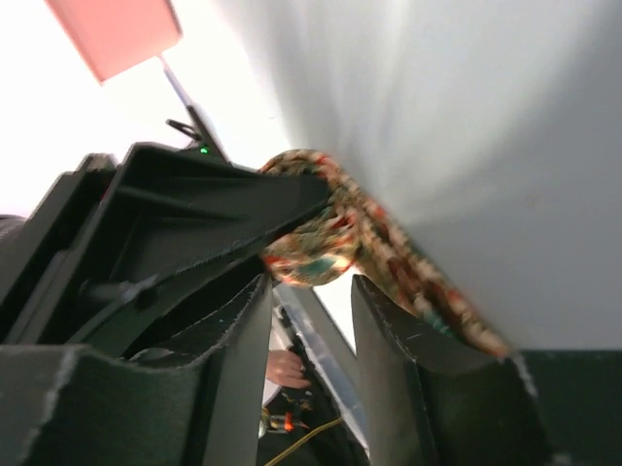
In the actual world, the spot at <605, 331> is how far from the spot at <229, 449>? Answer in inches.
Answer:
3.1 inches.
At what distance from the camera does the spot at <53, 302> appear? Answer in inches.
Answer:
4.3 inches.
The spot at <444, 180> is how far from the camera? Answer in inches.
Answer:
3.7 inches.
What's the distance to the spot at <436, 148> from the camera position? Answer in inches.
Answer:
3.6 inches.
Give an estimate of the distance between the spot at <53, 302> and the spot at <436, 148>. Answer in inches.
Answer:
4.6 inches.
